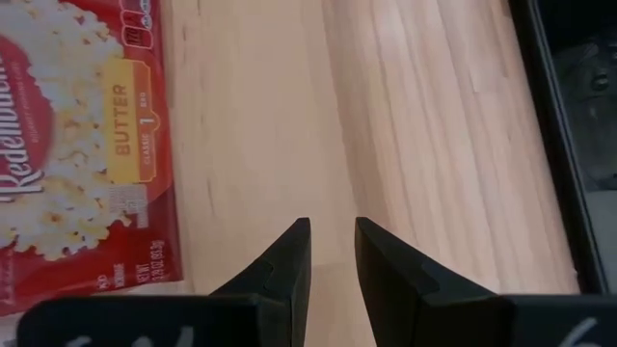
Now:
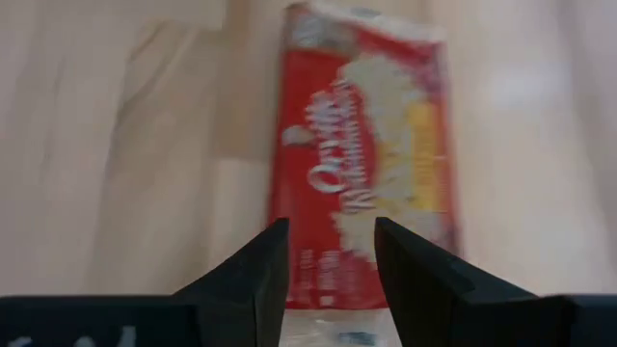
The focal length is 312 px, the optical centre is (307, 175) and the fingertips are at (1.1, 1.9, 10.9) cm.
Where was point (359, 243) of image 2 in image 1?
[17, 236]
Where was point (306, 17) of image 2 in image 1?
out of view
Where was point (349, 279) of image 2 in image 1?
[4, 278]
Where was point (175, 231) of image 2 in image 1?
out of view
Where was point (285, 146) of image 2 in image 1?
out of view
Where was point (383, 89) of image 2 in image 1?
[57, 40]
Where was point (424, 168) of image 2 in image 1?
[122, 135]
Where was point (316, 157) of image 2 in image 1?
out of view
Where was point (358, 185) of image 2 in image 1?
[15, 167]
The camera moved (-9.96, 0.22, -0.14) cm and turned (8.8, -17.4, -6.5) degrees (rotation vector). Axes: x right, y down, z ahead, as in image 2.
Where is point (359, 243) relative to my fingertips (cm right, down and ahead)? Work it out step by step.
Match in image 1: (17, 236)
Lens distortion: small
Without the rotation = (17, 236) rotated by (-8.8, 17.4, 6.5) degrees = (146, 247)
Disparity in x = 146 − 359 = -213 px
Pixels from centre = 146 − 307 = -161 px
Depth = (focal length × move right − pixels from centre × move ahead) / disparity = (312 × (-9.96) − (-161) × (-0.14)) / (-213) = (-3107.52 − 22.54) / (-213) = -3130.06 / (-213) = 14.7 cm
Right of the camera = (x − centre x) × depth / focal length = (359 − 307) × 14.7 / 312 = 2.4 cm
Down from the camera = (y − centre y) × depth / focal length = (243 − 175) × 14.7 / 312 = 3.2 cm
Offset = (right, down, depth) − fingertips = (2.4, 3.2, 14.7) − (1.1, 1.9, 10.9) = (1.3, 1.3, 3.8) cm
Would closing now pinch that exact spot? no
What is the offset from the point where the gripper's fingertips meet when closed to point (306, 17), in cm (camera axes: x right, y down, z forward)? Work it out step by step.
Match in image 1: out of view, so can't triangulate
Depth ≈ 17.5 cm
Right of the camera = (x − centre x) × depth / focal length = (306 − 307) × 17.5 / 312 = -0.1 cm
Down from the camera = (y − centre y) × depth / focal length = (17 − 175) × 17.5 / 312 = -8.9 cm
Offset = (right, down, depth) − fingertips = (-0.1, -8.9, 17.5) − (1.1, 1.9, 10.9) = (-1.2, -10.8, 6.6) cm
Would closing now pinch that exact spot? no
